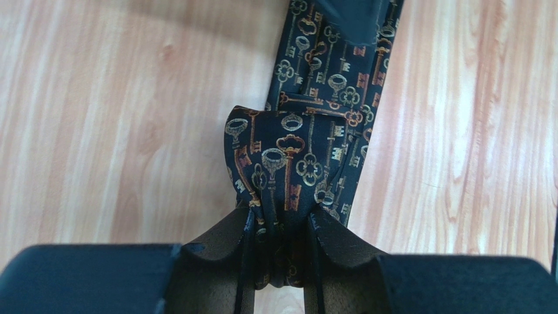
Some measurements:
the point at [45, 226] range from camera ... 0.149 meters
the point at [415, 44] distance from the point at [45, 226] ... 0.240 meters
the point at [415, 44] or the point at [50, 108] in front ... the point at [50, 108]
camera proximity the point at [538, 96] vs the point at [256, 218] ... the point at [256, 218]
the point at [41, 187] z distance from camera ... 0.150 meters
